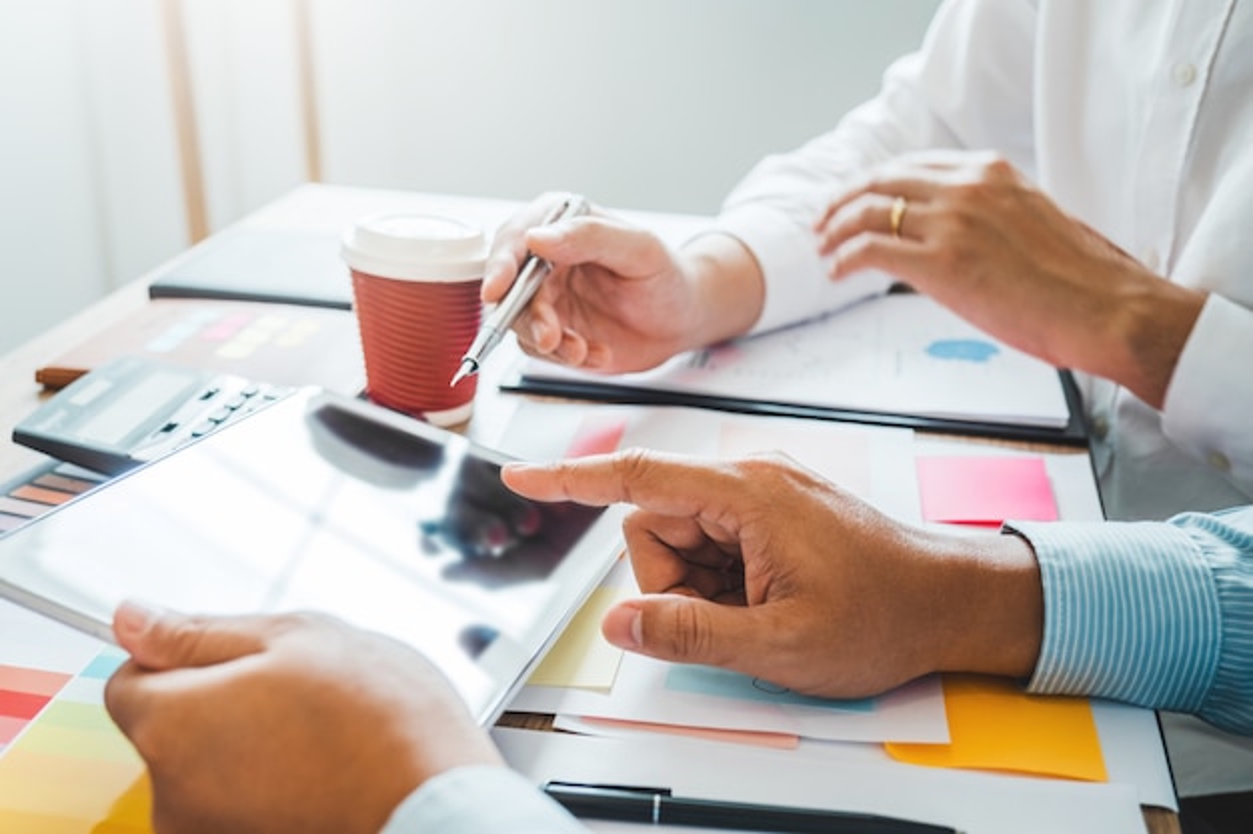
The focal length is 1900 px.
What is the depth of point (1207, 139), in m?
1.02
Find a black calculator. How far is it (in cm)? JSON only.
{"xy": [139, 413], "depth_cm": 89.3}
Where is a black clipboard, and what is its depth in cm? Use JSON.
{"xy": [809, 411], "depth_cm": 97.4}
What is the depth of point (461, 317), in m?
0.94
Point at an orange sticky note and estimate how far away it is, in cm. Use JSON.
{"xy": [1011, 733], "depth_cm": 74.7}
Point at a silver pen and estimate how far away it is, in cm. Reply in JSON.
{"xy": [515, 297], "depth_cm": 92.0}
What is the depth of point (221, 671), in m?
0.68
